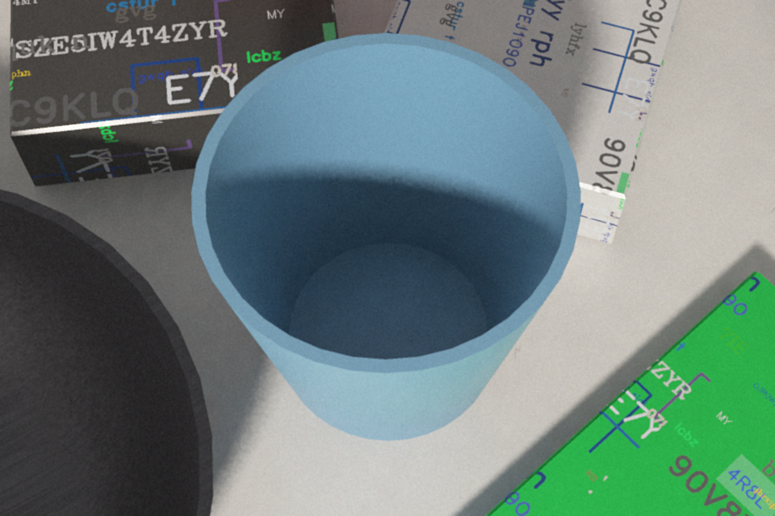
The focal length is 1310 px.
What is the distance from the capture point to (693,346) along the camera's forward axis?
342 mm

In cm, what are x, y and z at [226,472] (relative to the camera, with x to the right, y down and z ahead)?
(-4.1, 5.5, 33.8)

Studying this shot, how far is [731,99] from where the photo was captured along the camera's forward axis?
38.8 centimetres

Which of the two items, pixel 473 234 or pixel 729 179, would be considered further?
pixel 729 179

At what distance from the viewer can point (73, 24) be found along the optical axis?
1.203 feet

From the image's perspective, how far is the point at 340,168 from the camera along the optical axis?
334 mm

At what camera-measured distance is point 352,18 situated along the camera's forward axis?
40.2 cm

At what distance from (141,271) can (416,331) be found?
79 mm

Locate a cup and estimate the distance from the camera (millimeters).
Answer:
[386, 224], 356 millimeters

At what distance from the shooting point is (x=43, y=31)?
0.366m

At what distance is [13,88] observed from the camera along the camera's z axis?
35.7cm

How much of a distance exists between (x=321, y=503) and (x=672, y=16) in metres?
0.166

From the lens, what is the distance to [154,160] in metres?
0.371

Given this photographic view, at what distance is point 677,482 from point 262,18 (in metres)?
0.168

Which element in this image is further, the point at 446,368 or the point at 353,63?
the point at 353,63

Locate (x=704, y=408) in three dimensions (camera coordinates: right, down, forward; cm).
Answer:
(8.1, 3.8, 33.5)

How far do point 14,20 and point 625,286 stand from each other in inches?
7.31

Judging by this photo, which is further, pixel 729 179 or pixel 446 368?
pixel 729 179
